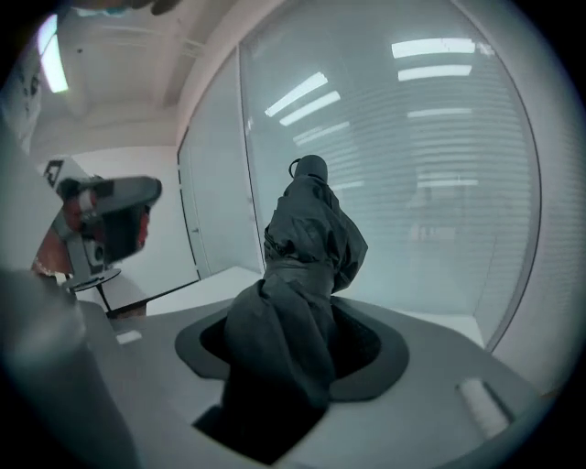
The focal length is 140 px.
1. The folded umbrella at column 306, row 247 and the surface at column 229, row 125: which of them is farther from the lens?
The farther one is the surface at column 229, row 125.
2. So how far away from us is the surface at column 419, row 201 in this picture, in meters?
0.297 meters, roughly.
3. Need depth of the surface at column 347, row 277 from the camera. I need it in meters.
I'd say 0.105 meters.
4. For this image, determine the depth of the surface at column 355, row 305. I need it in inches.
3.1 inches from the camera.
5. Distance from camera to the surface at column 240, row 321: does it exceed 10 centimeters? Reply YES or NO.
NO
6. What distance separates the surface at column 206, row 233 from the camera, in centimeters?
Approximately 130.2 centimeters.
